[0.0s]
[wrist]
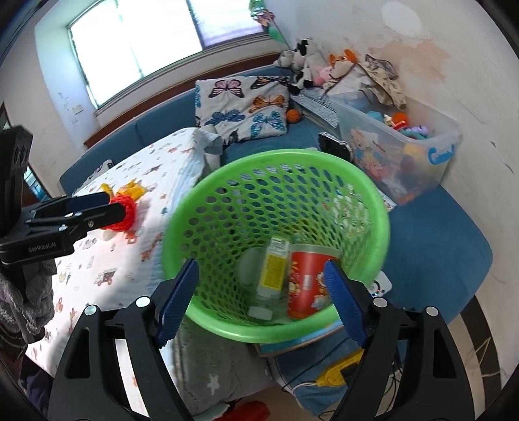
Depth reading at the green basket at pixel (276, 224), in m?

0.400 m

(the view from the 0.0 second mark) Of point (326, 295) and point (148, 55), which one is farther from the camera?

point (148, 55)

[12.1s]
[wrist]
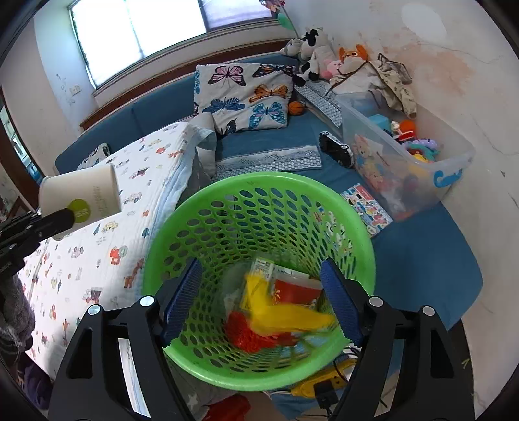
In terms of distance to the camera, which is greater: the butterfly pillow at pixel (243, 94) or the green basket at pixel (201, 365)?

the butterfly pillow

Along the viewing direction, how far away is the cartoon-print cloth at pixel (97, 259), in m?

0.250 m

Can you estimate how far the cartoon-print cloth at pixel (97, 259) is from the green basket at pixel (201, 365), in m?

0.257 m

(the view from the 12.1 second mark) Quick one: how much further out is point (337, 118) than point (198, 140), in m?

0.193 m

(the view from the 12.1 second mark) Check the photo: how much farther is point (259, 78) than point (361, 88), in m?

0.350 m

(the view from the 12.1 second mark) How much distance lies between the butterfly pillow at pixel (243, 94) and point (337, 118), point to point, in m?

0.553 m

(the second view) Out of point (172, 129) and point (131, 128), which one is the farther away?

point (131, 128)

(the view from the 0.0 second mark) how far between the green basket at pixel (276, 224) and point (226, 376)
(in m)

0.293 m

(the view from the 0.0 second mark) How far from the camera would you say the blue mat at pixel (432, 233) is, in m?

0.414 m

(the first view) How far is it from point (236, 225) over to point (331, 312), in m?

0.253 m

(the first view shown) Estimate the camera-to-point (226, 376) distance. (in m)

0.188 m

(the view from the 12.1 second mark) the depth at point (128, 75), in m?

1.307 m

